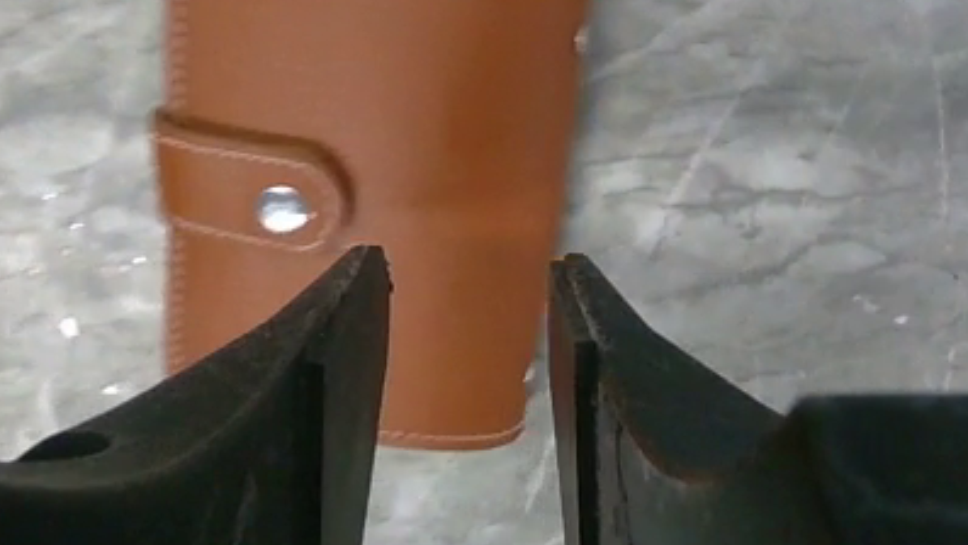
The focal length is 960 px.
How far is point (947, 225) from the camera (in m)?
0.202
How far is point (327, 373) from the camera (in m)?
0.096
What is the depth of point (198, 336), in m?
0.195
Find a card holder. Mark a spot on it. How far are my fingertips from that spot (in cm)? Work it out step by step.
Where the fingertips would meet: at (484, 259), depth ≈ 14.9 cm
Card holder: at (366, 171), depth ≈ 17.8 cm
Forward = object depth - fingertip depth = 17.8 - 14.9 = 2.9 cm
Right of the fingertips ≈ -2.3 cm
Down from the fingertips ≈ -1.3 cm
Distance = sqrt(forward^2 + right^2 + down^2) = sqrt(2.9^2 + (-2.3)^2 + (-1.3)^2) = 3.9 cm
